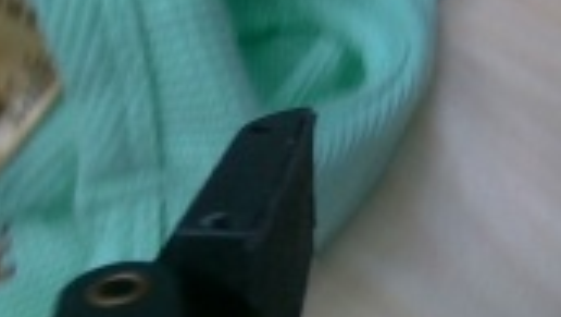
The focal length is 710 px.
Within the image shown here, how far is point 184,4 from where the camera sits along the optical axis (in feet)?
0.53

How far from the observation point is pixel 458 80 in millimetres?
191

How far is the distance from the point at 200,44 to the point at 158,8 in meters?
0.01

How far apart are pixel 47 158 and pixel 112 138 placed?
1.6 centimetres

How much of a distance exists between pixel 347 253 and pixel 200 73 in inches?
2.18

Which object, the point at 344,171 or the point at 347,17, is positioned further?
the point at 347,17

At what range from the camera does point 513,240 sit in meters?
0.17

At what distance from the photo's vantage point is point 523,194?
0.17 m

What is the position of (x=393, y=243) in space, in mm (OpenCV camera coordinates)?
(28, 21, 173)

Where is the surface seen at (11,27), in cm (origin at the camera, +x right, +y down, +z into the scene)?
(-5.8, -2.9, 16.6)

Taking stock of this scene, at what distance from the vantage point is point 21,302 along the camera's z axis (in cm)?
17.6

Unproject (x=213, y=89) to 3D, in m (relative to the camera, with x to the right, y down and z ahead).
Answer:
(-0.014, -0.016, 0.163)

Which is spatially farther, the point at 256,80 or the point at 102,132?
the point at 256,80

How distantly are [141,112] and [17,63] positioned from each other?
1.16 inches

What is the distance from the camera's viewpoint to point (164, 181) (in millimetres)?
166

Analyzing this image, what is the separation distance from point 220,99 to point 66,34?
0.04 meters

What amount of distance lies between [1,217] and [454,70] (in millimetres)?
119

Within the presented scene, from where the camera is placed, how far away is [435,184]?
0.18 metres

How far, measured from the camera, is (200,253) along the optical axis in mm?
72

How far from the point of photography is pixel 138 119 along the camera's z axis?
0.538 feet
